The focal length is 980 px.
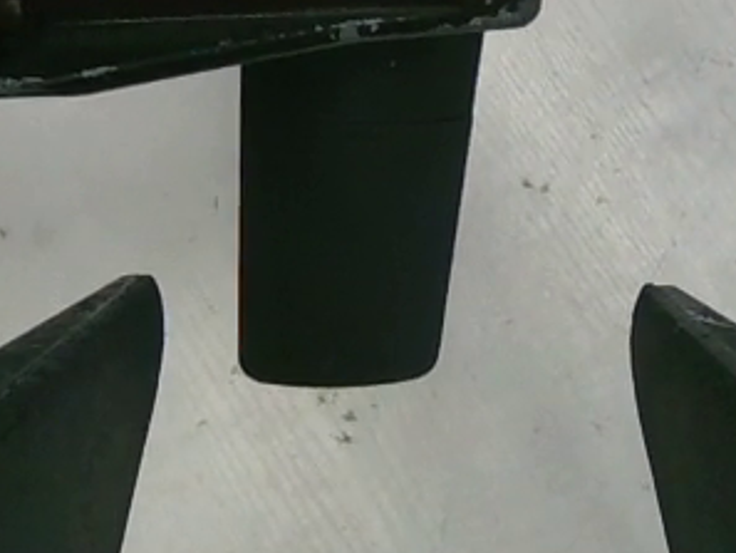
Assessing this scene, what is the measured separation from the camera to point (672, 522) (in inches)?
5.09

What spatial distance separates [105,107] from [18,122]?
35 mm

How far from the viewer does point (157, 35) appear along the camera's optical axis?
0.417 feet

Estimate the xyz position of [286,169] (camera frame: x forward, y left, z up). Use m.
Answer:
(0.158, 0.013, 0.017)

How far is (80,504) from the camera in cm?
11.9

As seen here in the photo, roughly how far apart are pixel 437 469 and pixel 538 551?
4.2cm

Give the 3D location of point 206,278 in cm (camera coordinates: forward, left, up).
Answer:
(35.8, 5.8, 0.0)

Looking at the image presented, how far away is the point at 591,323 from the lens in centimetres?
33.2

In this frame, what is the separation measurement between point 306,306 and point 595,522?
0.193m

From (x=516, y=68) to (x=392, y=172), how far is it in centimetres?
19.9

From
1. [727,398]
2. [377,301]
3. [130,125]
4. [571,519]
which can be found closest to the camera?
[727,398]

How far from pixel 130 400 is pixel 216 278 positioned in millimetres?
219

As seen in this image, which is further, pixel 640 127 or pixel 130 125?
pixel 130 125

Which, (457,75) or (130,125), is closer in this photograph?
(457,75)

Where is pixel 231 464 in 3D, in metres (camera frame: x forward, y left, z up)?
(0.351, 0.047, -0.065)

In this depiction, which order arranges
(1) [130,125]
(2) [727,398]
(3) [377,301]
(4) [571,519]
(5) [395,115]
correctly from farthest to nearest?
(1) [130,125]
(4) [571,519]
(3) [377,301]
(5) [395,115]
(2) [727,398]

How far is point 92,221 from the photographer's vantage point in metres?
0.367

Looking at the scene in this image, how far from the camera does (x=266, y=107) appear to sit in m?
0.154

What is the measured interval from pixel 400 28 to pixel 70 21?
0.145 ft

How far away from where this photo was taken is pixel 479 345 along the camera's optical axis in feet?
1.109

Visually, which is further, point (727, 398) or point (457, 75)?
point (457, 75)

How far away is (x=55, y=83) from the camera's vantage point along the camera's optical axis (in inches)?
4.77

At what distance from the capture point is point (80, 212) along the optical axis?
1.208 ft
